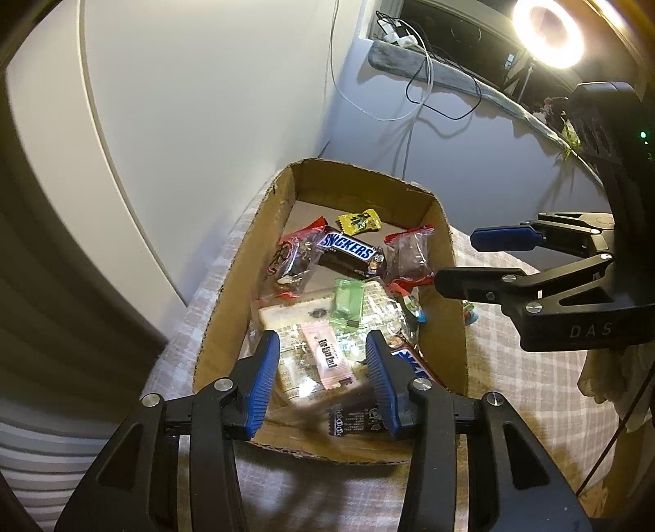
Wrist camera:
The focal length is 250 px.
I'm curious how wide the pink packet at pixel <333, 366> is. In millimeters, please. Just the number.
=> 17
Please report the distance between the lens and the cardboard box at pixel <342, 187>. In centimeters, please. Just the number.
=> 26.8
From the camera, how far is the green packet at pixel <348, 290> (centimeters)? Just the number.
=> 18.4
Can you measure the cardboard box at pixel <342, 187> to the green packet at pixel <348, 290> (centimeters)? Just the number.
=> 13.7
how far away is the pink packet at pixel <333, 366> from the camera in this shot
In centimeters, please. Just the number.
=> 14.5
